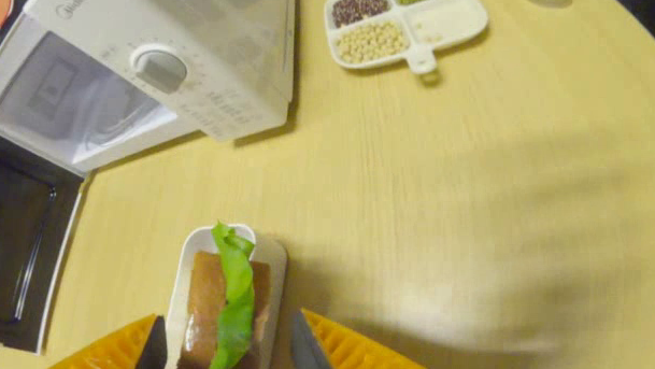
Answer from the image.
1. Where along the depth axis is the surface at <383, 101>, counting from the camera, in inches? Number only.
11.5
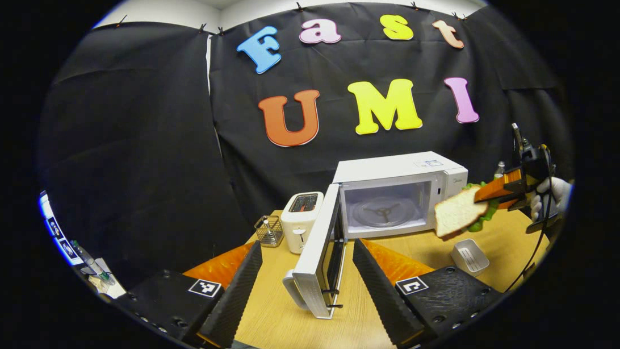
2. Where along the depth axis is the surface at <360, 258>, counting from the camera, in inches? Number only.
5.0
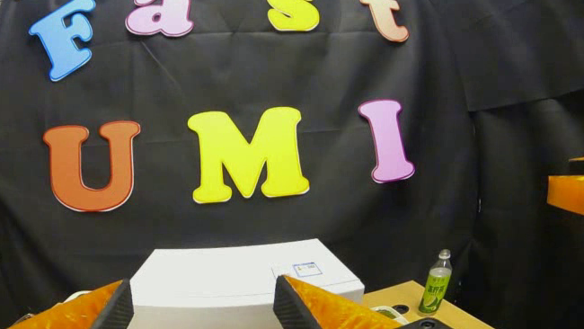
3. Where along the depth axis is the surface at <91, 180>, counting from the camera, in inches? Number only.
25.0
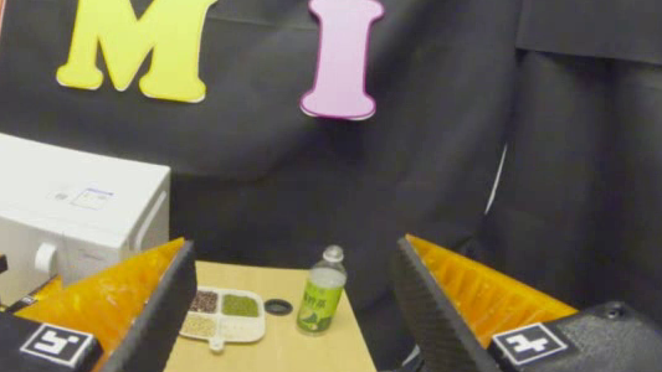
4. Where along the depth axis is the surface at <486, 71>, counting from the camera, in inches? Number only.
34.4
